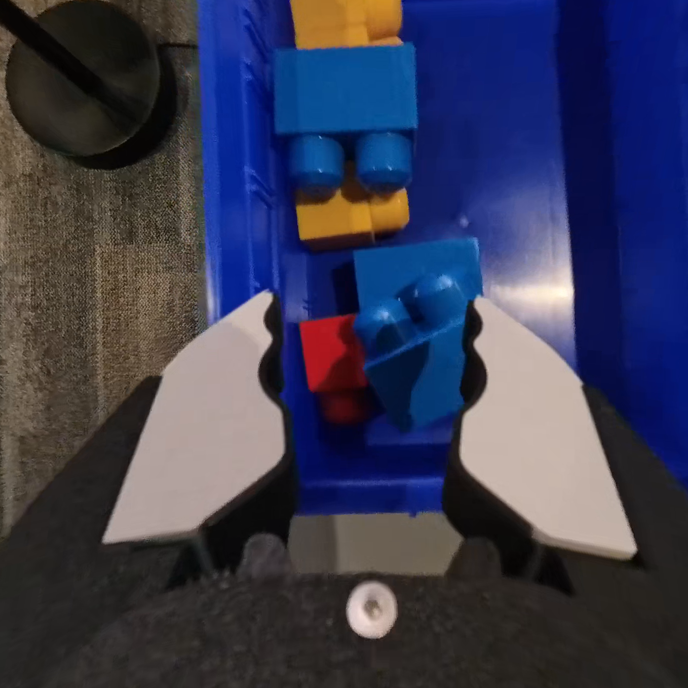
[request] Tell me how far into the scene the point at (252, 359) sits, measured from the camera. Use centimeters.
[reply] ~9.8 cm.
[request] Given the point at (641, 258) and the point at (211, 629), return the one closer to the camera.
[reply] The point at (211, 629).
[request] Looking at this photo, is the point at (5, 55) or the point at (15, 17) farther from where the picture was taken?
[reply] The point at (5, 55).
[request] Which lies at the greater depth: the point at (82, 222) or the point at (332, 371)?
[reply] The point at (82, 222).
